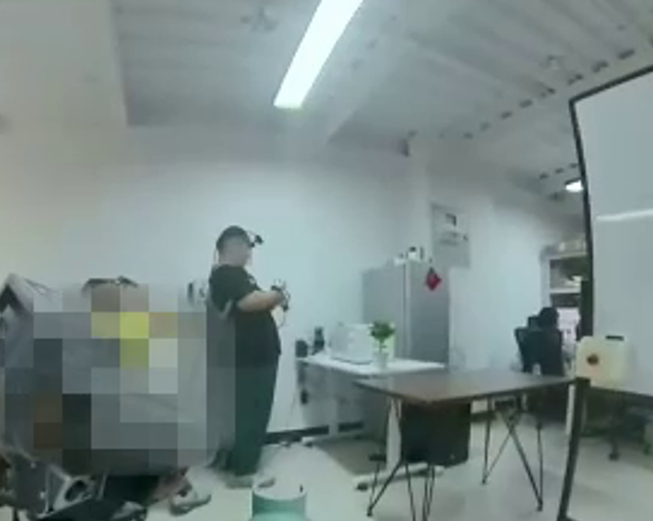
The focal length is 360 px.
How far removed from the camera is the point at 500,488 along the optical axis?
254.9cm

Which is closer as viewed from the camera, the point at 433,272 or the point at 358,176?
the point at 433,272

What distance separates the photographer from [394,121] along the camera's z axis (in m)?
4.900

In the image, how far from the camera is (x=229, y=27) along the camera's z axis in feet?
10.227

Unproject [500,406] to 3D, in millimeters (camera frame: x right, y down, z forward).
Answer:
(2759, 2122, 5102)

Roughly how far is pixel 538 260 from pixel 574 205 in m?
1.757

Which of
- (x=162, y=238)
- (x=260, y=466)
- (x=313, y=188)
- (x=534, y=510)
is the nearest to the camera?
(x=534, y=510)

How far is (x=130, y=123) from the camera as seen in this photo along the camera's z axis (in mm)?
3949

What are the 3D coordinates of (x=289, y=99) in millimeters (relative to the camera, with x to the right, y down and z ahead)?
(-314, -1490, 3380)

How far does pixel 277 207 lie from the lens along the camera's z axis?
4378mm

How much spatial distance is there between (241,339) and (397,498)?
6.016 ft

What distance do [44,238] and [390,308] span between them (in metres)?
3.891

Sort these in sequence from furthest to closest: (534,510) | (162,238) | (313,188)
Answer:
(313,188) → (162,238) → (534,510)

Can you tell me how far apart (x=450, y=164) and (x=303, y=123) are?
2.160 metres

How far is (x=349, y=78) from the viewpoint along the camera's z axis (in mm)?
3957

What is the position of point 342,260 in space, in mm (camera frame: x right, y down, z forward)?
(192, -5, 4557)

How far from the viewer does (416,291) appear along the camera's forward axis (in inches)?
155.57

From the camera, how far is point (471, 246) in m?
5.249

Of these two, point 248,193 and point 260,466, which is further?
point 248,193

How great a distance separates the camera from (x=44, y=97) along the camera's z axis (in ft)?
11.143

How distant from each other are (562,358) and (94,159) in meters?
6.198

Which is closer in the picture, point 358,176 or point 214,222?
point 214,222

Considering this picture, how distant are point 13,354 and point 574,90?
5140 mm
